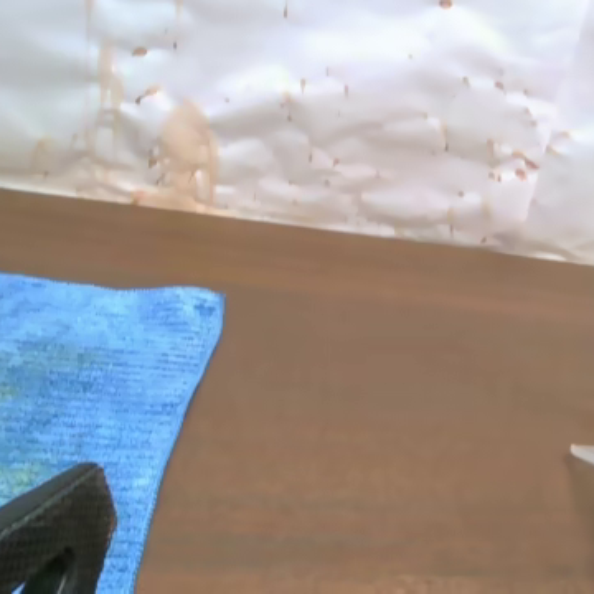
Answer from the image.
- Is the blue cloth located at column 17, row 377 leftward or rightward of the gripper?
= left
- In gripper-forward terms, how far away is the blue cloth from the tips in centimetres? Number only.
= 19.5
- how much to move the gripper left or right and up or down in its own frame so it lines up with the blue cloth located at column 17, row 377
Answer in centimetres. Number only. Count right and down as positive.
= -22.9, 12.1
